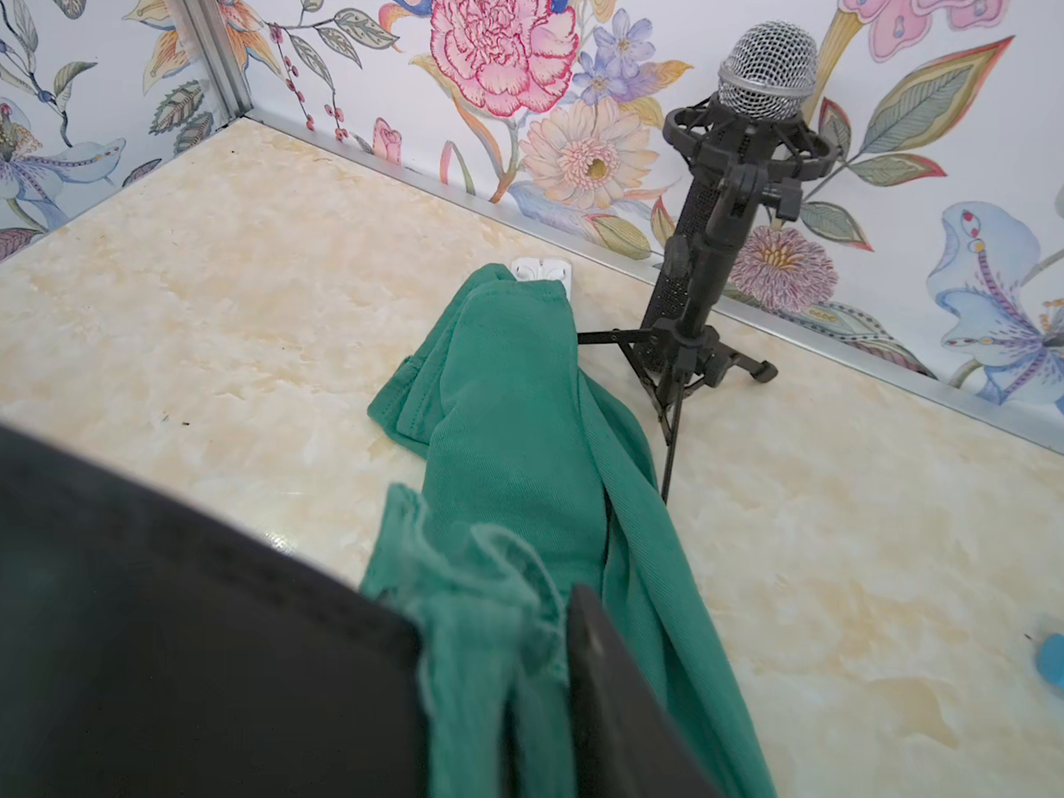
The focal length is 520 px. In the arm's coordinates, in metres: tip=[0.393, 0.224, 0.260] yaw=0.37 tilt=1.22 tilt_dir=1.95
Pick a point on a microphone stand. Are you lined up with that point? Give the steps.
Microphone stand: at (680, 356)
Going straight down, the gripper lands at: (498, 776)
Offset right in the image ≈ 0.118 m
Offset up in the image ≈ 0.189 m
Image right, in the arm's axes = (cos(yaw), sin(yaw)) = (cos(0.37), sin(0.37)) = (0.932, 0.362)
Image up, in the arm's axes = (-sin(yaw), cos(yaw)) = (-0.362, 0.932)
Move = offset right × image right + offset up × image up = 0.118 × (0.932, 0.362) + 0.189 × (-0.362, 0.932) = (0.042, 0.219) m
New position = tip + move = (0.393, 0.224) + (0.042, 0.219) = (0.435, 0.443) m
Length of the move = √(0.042² + 0.219²) = 0.223 m
Lined up (within 0.02 m)? 0.223 ≥ 0.02, so no
